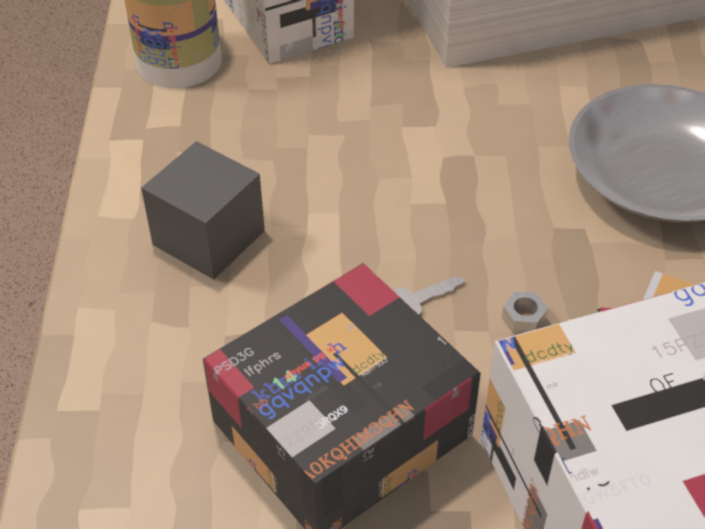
Query: Work out how far the bowl @ column 645, row 150 is from the camera's viewpoint.
Result: 659 millimetres
Query: Find the depth of the cube @ column 204, row 209.
Result: 575 millimetres
Query: camera to the point at column 701, row 370 distance pls
Result: 406 millimetres
Query: Tell me the distance from the viewpoint to the nut @ column 524, row 304.
Result: 583 millimetres
Query: Please report the distance between the lens and the point at column 433, row 400.
Result: 489 millimetres
